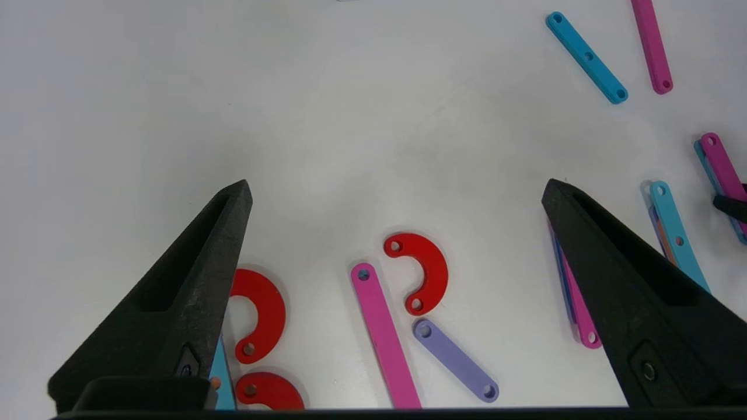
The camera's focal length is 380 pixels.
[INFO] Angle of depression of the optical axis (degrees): 75
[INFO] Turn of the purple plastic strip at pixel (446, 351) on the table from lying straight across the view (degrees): 42
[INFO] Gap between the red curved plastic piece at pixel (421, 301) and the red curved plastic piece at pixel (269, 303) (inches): 3.5
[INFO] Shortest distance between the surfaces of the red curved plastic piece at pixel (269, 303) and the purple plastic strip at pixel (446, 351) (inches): 4.0
